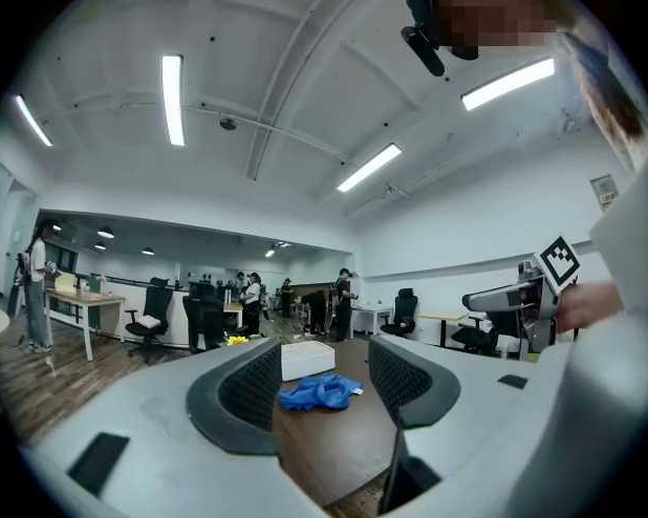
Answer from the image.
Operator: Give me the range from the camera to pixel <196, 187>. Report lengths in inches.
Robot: About 91.0 in.
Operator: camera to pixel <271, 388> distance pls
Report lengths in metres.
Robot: About 0.071 m.
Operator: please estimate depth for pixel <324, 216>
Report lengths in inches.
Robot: About 147.2 in.
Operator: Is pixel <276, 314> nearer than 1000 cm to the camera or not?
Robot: Yep.
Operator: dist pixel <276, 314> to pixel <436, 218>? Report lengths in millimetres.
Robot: About 4947 mm.
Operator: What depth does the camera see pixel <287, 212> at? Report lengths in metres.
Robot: About 3.255 m.
